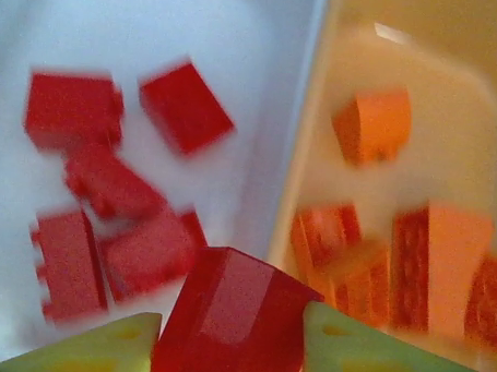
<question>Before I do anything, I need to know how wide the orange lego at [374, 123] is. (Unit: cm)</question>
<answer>4.1</answer>
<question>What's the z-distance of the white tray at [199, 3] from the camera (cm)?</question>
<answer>25.8</answer>
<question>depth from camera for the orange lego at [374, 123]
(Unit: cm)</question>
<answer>22.6</answer>
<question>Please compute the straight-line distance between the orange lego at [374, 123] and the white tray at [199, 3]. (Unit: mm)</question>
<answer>127</answer>
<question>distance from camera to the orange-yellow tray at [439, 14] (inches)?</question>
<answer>9.6</answer>
